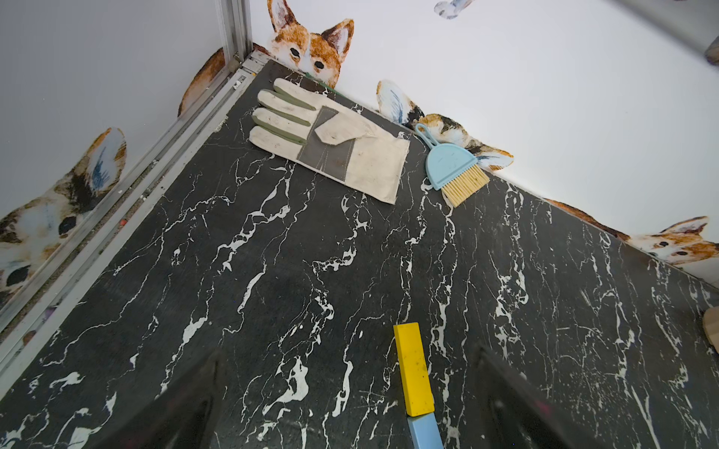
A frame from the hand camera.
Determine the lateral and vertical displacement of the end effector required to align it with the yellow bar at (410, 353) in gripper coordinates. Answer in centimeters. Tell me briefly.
You'd move 7 centimetres right and 18 centimetres down.
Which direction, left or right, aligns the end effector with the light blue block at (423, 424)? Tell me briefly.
Confirmed: right.
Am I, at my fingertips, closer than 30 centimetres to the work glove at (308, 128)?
no
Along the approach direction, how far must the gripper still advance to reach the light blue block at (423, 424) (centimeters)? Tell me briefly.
About 9 centimetres along the axis.
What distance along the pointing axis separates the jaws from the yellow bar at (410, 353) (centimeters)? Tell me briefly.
It's 14 centimetres.
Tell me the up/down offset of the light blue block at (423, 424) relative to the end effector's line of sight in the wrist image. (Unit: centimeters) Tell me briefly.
I'd say 23 centimetres down.
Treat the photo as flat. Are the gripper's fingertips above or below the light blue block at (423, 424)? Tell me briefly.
In the photo, the gripper's fingertips are above the light blue block at (423, 424).
